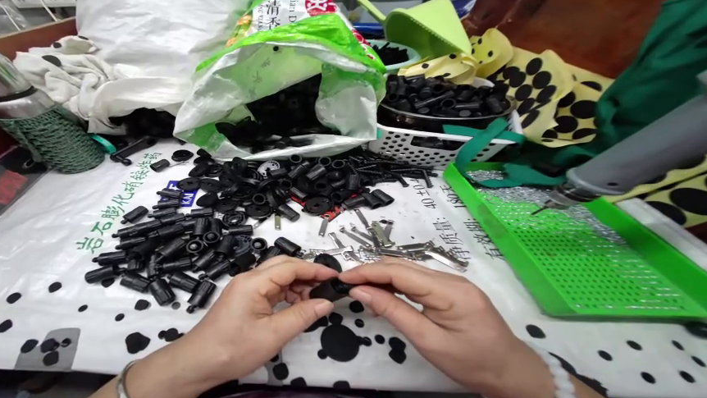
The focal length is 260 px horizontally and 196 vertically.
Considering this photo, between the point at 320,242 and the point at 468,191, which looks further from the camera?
the point at 468,191

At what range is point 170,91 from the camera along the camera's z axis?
1.008ft

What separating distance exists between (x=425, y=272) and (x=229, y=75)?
0.31 m

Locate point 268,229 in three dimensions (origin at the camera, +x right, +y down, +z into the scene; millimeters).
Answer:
(-109, 54, 326)

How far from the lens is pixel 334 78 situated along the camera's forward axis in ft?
1.00

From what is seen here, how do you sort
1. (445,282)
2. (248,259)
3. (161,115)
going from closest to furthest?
(445,282) < (248,259) < (161,115)

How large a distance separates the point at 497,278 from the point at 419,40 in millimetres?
683

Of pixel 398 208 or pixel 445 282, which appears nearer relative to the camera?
pixel 445 282

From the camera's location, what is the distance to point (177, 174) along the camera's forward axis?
0.36 m

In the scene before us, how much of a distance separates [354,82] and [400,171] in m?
0.20

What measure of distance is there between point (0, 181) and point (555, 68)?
0.85 metres

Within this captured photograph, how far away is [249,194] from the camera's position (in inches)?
13.19

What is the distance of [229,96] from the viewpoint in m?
0.26

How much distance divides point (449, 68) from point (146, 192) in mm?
635

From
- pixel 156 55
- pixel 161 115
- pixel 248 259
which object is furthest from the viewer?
pixel 161 115

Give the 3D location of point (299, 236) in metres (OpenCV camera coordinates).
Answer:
(-0.068, 0.062, 0.327)

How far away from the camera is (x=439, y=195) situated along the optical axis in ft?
1.42

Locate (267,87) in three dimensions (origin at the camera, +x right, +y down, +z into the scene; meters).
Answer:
(-0.110, -0.198, 0.309)

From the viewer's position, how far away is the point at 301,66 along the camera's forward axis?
0.31 metres

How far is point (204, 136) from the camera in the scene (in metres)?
0.35

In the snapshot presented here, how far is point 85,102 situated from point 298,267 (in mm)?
439

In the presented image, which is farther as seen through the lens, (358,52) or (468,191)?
(468,191)

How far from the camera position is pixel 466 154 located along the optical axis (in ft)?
1.30
